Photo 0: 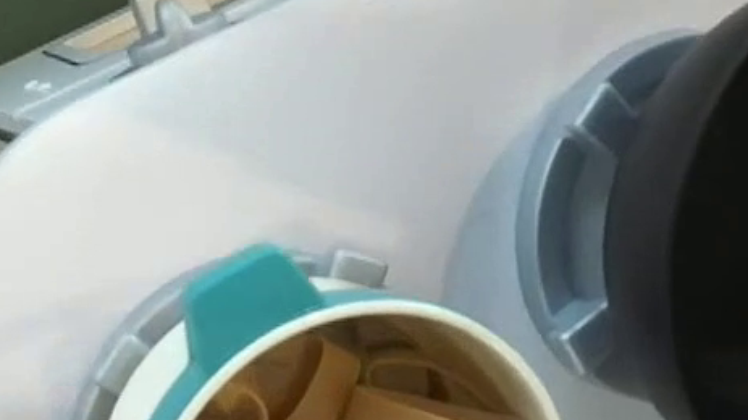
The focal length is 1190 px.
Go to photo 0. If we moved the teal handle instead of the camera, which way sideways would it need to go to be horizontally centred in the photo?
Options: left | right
right
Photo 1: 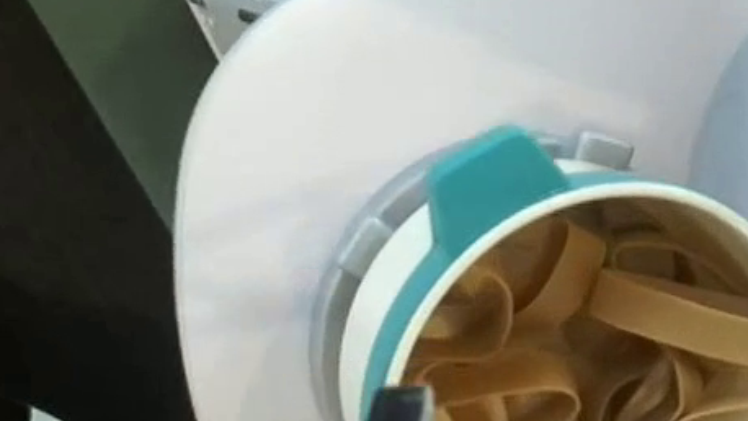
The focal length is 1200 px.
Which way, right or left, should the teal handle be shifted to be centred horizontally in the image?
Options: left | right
left
